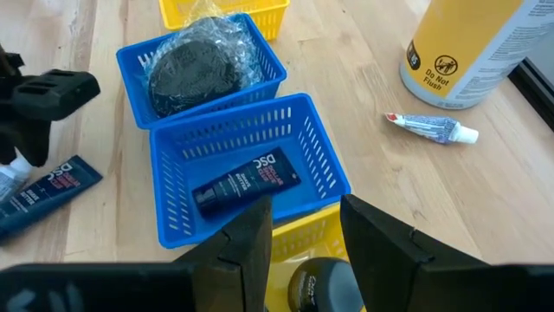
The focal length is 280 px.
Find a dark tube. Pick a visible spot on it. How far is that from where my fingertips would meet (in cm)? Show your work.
Where the fingertips would meet: at (305, 206), depth: about 10.9 cm
Dark tube: at (266, 176), depth: about 27.6 cm
Ahead = object depth - fingertip depth = 27.6 - 10.9 = 16.7 cm
Right of the fingertips: about -2.2 cm
Down from the fingertips: about -0.1 cm
Straight-line distance = sqrt(ahead^2 + right^2 + down^2) = sqrt(16.7^2 + (-2.2)^2 + (-0.1)^2) = 16.8 cm
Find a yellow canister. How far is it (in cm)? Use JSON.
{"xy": [476, 37], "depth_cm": 25.6}
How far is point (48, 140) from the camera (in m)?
0.274
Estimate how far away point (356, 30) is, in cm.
40.4
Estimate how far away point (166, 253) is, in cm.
25.6
